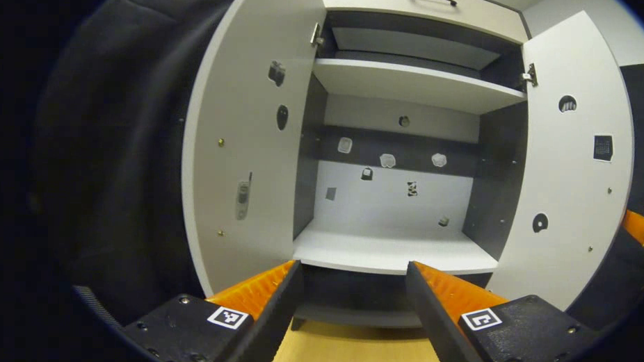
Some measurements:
[INFO] the spot at pixel 300,251 z distance from camera: 0.46 meters
[INFO] 3D distance between the spot at pixel 240,88 and the spot at pixel 185,108: 0.68 meters
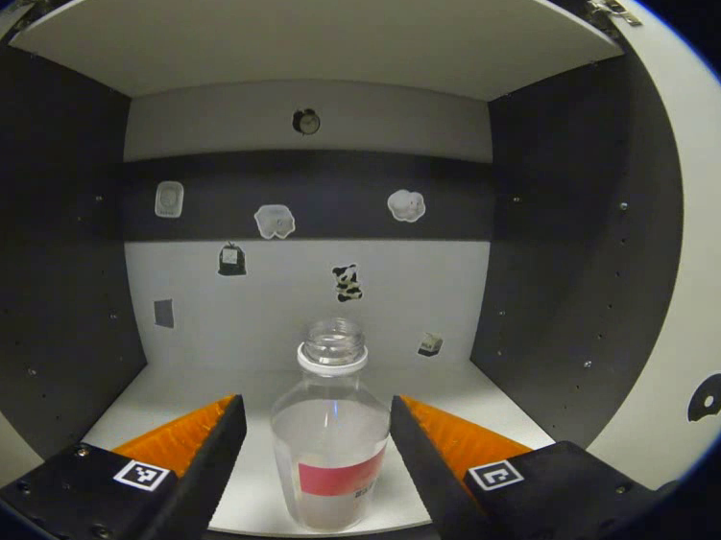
[INFO] the spot at pixel 240,273 z distance from camera: 0.35 meters
[INFO] 3D distance between the spot at pixel 253,427 and the spot at pixel 92,421: 0.19 meters
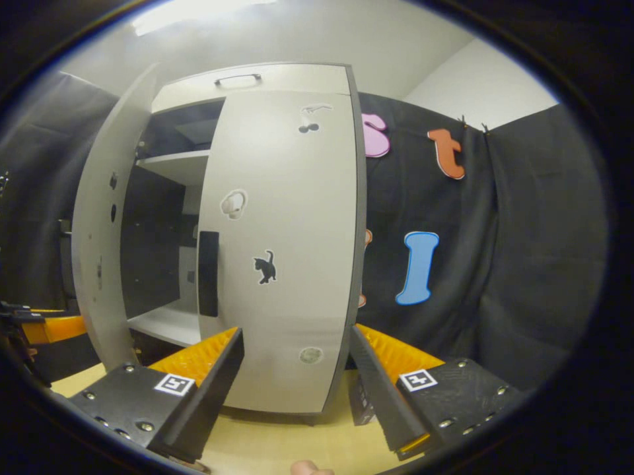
[INFO] the spot at pixel 445,208 z distance from camera: 0.69 meters
[INFO] 3D distance between the spot at pixel 445,208 and the spot at pixel 306,189: 0.62 meters
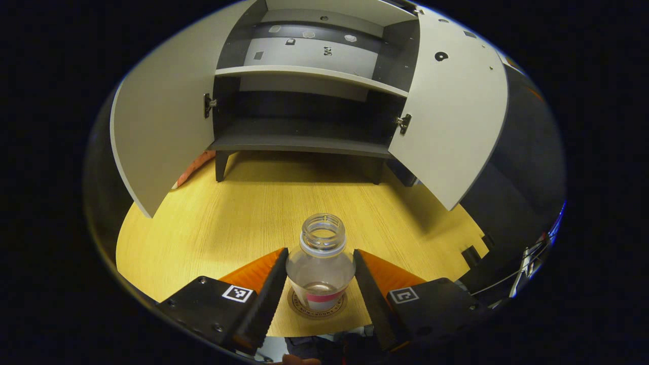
[INFO] the spot at pixel 246,281 z distance from camera: 0.08 meters
[INFO] 3D distance between the spot at pixel 205,119 and the spot at pixel 313,254: 0.32 meters
